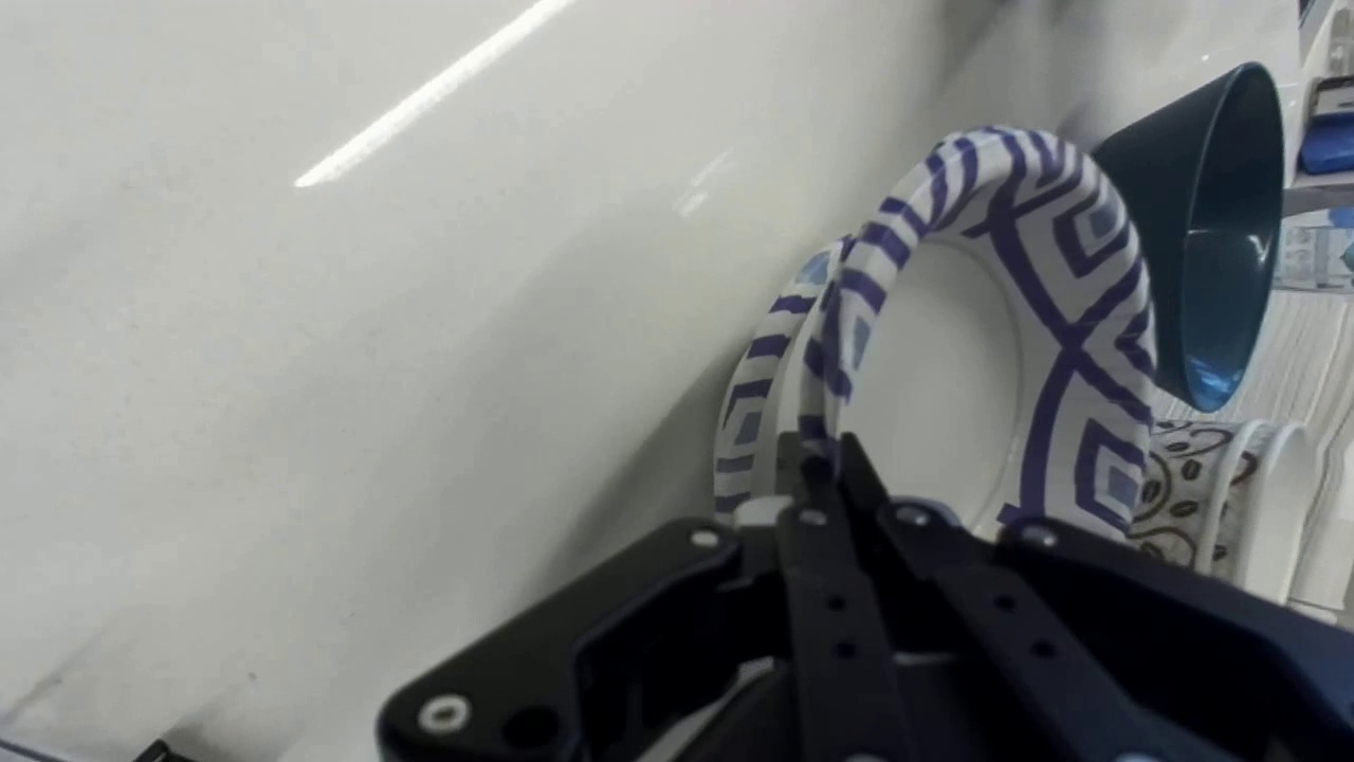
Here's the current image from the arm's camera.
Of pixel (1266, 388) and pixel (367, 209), pixel (1266, 388) is higher.
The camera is 17.7 cm above the work surface.
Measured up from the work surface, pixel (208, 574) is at 0.0 cm.
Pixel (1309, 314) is 7.5 cm above the work surface.
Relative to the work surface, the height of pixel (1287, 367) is 7.5 cm.
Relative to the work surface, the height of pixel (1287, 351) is 7.3 cm.
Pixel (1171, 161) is 5.3 cm above the work surface.
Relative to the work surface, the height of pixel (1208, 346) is 5.1 cm.
